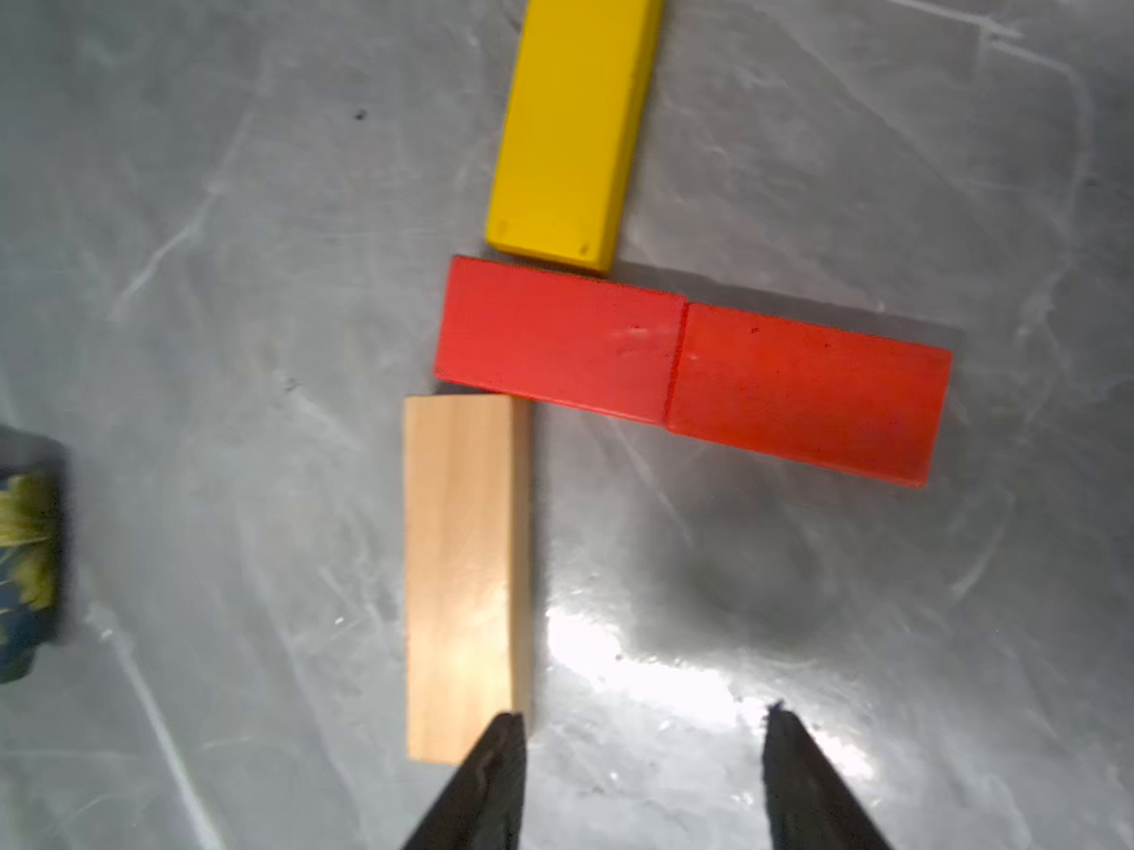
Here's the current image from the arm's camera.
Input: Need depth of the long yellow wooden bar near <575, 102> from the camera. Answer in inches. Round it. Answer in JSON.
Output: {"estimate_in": 5}
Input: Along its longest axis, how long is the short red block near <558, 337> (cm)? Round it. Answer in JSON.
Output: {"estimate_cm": 6}
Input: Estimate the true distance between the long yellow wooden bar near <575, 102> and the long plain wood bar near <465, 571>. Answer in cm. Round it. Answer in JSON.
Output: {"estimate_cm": 11}
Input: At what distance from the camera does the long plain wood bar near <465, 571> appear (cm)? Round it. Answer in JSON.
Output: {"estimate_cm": 14}
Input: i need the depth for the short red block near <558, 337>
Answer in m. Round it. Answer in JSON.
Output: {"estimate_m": 0.13}
